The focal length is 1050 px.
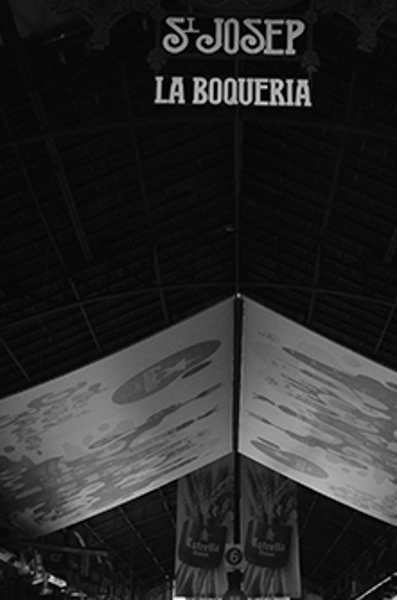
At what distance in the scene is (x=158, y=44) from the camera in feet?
24.3

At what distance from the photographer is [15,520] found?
11.1 m

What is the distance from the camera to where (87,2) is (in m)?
7.89

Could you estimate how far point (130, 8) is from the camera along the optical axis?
7.70 meters

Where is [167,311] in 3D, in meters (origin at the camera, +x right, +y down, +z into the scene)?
(-0.48, 0.19, 16.99)

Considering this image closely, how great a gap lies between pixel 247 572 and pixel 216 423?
16.9ft

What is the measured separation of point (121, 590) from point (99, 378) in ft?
64.9

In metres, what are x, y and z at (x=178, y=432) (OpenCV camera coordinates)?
(-0.21, 1.43, 11.41)

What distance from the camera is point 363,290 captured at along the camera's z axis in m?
15.2

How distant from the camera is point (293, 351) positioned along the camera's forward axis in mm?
9207

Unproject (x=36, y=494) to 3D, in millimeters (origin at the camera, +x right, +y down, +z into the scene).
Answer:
(-1584, 1921, 10454)

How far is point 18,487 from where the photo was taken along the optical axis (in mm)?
9951

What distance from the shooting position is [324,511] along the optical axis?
27.0 m

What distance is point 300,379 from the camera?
9825 millimetres

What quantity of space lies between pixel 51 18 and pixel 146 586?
29.4 metres

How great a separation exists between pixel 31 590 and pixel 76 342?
4057 mm

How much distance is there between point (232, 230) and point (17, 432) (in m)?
6.57

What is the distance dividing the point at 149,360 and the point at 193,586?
28.8 feet
